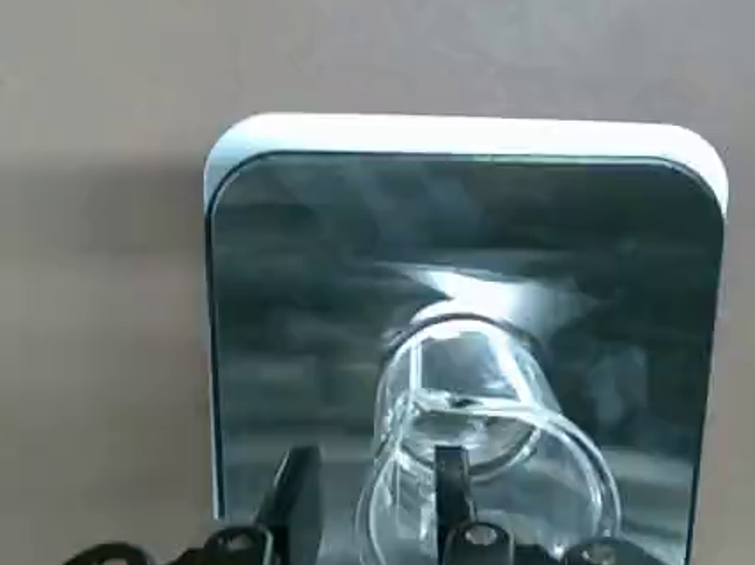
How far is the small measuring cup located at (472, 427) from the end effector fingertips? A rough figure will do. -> Approximately 1 in
